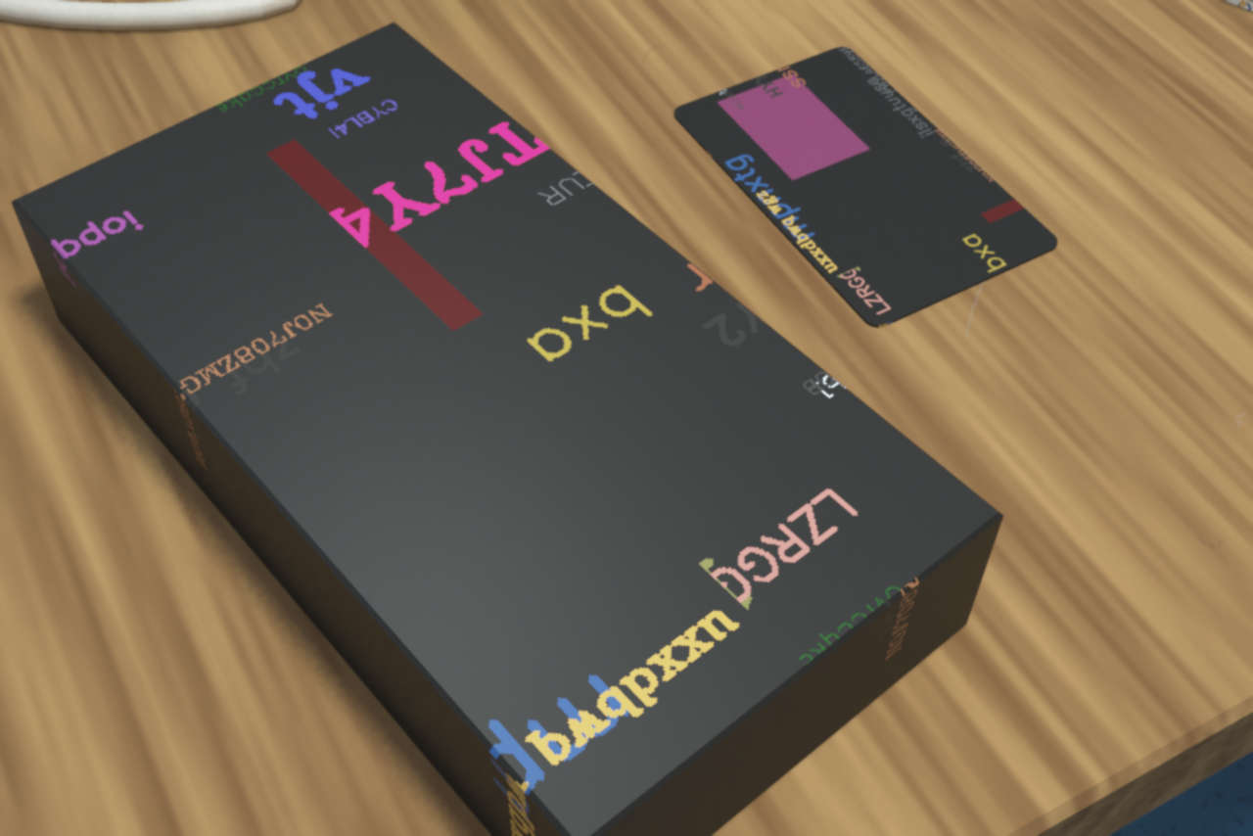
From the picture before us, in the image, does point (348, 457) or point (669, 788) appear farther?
point (348, 457)

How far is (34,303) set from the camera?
1.103 ft

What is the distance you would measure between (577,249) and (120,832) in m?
0.134

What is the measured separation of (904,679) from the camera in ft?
0.913

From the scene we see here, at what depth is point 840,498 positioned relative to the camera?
25.9 cm

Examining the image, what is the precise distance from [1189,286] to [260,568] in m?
0.212

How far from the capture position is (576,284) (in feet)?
0.955

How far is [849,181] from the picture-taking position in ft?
1.192

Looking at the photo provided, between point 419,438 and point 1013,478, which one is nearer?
point 419,438

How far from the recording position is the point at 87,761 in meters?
0.266

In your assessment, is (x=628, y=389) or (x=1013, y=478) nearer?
(x=628, y=389)

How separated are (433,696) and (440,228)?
10.2 centimetres

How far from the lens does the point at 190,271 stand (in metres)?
0.292

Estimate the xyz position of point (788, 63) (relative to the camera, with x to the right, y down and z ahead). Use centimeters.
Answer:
(4.2, -9.2, 39.3)

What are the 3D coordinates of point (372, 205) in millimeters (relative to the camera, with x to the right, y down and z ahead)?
(-51, -43, 305)

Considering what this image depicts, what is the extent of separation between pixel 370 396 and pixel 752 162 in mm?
135

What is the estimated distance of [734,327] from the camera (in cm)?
28.4

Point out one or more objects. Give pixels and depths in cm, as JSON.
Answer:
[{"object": "box", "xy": [508, 444], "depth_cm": 26.6}]
